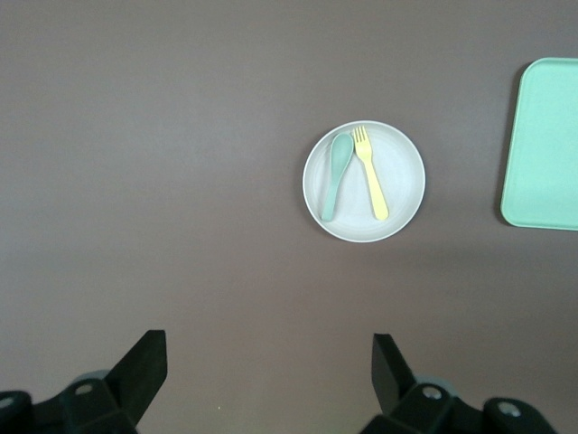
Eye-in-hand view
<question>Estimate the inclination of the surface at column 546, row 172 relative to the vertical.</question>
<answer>85°</answer>
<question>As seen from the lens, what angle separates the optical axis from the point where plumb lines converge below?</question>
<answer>9°</answer>
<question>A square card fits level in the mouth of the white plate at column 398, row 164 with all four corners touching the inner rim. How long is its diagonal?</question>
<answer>19 centimeters</answer>
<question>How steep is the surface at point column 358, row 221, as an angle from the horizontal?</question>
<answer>10°</answer>
